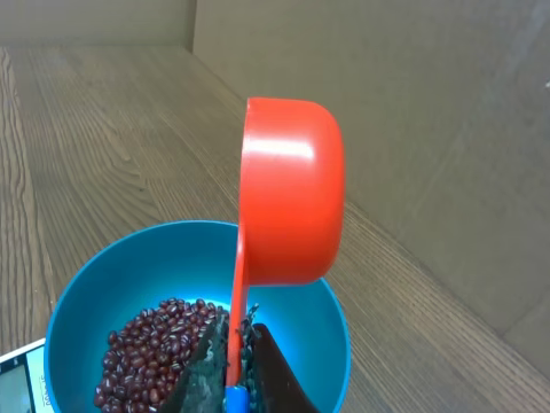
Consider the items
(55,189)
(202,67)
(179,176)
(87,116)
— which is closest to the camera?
(55,189)

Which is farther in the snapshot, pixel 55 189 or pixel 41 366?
pixel 55 189

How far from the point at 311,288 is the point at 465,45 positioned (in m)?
0.273

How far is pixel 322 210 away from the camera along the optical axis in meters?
0.101

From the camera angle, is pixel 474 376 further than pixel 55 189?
No

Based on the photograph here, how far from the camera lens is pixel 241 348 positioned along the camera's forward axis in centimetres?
8.0

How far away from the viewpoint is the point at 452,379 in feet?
1.102

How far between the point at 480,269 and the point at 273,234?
359 mm

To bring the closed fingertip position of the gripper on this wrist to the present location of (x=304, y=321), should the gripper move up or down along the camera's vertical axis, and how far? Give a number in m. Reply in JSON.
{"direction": "down", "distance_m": 0.046}

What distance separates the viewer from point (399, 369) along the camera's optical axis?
1.087ft

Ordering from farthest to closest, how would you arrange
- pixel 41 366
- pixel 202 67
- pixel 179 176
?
pixel 202 67
pixel 179 176
pixel 41 366

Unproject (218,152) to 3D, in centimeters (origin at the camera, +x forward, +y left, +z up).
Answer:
(55.5, 8.6, 8.2)

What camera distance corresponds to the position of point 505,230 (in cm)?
36.0

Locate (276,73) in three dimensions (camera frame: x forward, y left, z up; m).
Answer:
(0.608, -0.002, 0.216)

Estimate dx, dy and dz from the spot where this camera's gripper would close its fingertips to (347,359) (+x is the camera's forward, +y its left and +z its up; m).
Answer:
(0.112, -0.047, -0.049)

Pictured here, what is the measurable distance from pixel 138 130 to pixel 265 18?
10.84 inches

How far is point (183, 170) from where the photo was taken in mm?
499

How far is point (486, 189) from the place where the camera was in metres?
0.367

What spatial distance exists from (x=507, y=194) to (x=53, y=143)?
53.6 cm

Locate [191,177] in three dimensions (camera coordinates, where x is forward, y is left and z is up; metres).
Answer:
(0.491, 0.112, 0.039)

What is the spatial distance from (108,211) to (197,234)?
0.611 feet

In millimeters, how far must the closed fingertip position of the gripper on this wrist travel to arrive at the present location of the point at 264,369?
29

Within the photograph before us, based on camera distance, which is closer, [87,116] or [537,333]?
[537,333]

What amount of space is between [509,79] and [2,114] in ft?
2.082

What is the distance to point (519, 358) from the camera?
1.214ft

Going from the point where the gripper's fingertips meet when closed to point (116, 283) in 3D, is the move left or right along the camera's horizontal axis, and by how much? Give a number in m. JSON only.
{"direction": "left", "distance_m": 0.102}

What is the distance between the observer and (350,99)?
487 mm
